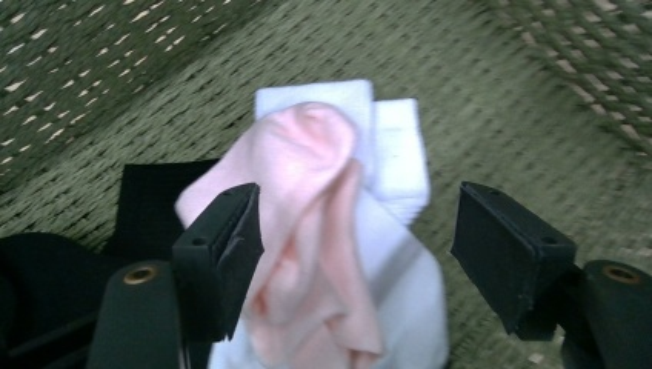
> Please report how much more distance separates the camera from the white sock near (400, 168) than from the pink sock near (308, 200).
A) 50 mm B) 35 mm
A) 50 mm
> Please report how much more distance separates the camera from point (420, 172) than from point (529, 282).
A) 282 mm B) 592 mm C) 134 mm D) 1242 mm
C) 134 mm
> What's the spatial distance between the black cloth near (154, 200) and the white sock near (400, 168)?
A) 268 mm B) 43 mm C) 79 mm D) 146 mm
D) 146 mm
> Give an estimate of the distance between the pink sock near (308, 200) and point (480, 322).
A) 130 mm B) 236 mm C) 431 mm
A) 130 mm
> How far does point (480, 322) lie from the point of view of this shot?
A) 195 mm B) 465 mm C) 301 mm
A) 195 mm
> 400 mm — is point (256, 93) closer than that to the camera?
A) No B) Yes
B) Yes
